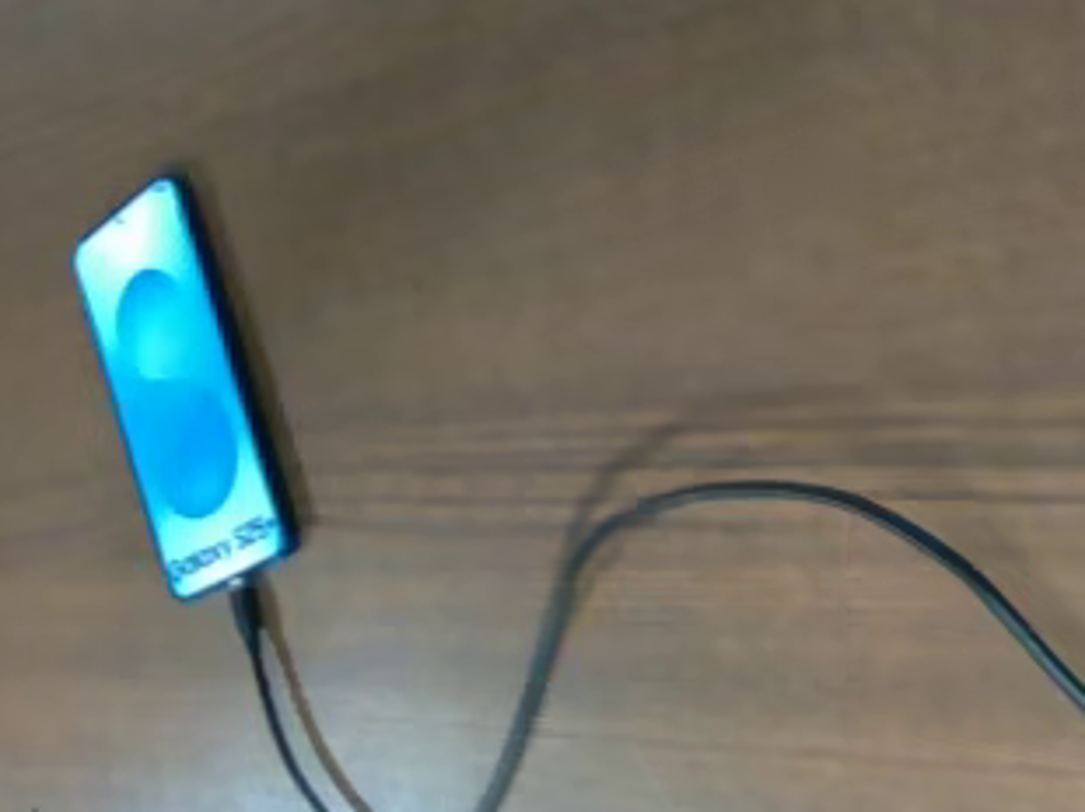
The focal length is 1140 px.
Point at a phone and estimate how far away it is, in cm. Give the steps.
Pixel: (183, 390)
Edges: (125, 207), (239, 575)
Size in the image = sqrt((239 - 125)^2 + (575 - 207)^2) = 385 px
True size ≈ 15.6 cm
Depth = focal length * true size / size in the image = 1140 * 15.6 / 385 = 46.2 cm
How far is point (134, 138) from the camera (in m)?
0.466
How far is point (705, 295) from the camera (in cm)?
34.1
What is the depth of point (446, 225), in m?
0.388
